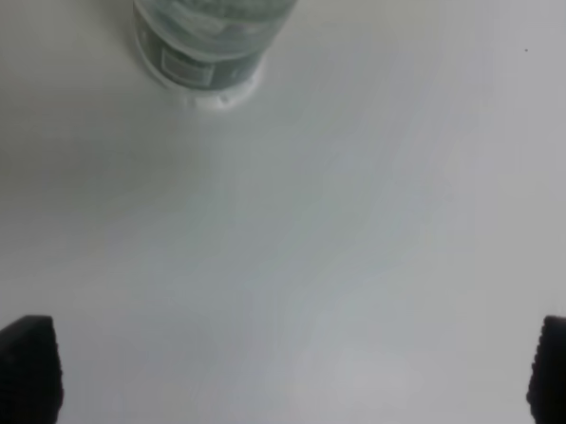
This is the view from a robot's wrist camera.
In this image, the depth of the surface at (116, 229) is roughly two hundred eighty-one millimetres.
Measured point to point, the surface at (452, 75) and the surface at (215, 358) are one hundred ninety-eight millimetres apart.
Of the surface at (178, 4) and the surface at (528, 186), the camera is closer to the surface at (178, 4).
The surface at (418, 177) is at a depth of three hundred sixteen millimetres.
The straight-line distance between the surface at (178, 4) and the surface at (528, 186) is two hundred thirty-two millimetres.
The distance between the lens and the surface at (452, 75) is three hundred twenty-two millimetres.
